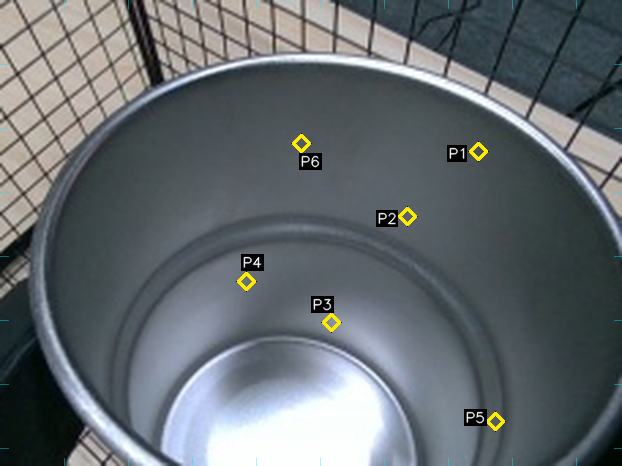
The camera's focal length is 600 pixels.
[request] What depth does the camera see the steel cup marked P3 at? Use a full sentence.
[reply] The depth of the steel cup marked P3 is 13.0 cm.
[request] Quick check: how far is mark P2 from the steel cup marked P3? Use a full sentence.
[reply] The straight-line distance between mark P2 and the steel cup marked P3 is 3.5 cm.
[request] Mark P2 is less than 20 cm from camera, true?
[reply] yes
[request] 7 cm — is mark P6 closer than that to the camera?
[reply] no
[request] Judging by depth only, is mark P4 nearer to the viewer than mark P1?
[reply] no
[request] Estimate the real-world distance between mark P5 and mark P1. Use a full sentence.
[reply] The direct distance between mark P5 and mark P1 works out to 4.2 cm.
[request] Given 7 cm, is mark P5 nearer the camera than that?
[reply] no
